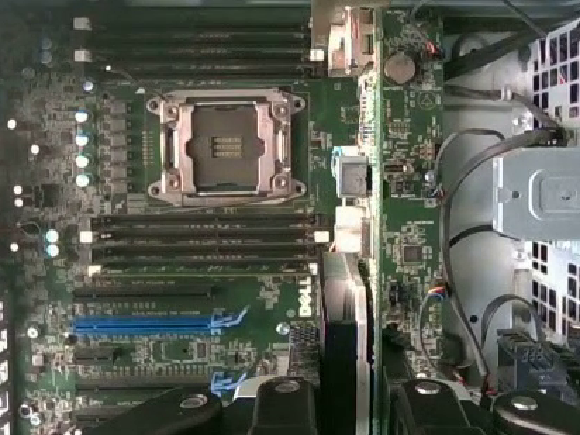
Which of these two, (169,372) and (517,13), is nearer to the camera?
(517,13)

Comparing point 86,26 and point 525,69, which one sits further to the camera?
point 525,69

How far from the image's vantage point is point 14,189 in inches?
14.16

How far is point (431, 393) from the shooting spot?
0.105 metres

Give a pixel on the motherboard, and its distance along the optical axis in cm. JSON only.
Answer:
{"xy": [41, 252], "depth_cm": 37.6}

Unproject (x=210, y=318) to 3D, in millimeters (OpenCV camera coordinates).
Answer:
(-51, 66, 372)

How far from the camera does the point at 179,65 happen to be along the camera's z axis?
35.9 cm

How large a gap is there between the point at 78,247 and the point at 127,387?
0.325ft

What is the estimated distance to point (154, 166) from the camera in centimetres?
36.7

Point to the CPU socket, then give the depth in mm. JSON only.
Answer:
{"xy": [225, 147], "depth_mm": 362}

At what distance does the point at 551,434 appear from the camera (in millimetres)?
90

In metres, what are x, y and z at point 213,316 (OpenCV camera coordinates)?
(-0.049, 0.063, 0.369)

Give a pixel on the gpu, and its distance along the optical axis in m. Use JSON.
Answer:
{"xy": [401, 199], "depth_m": 0.365}

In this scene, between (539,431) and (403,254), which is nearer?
(539,431)

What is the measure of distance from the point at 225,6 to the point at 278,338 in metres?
0.221

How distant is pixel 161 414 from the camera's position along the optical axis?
0.322 feet

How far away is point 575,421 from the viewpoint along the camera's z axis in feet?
0.304

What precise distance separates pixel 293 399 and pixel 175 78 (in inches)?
11.59

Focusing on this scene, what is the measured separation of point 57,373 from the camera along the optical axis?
0.385 metres

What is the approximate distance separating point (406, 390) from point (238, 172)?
27.0 centimetres
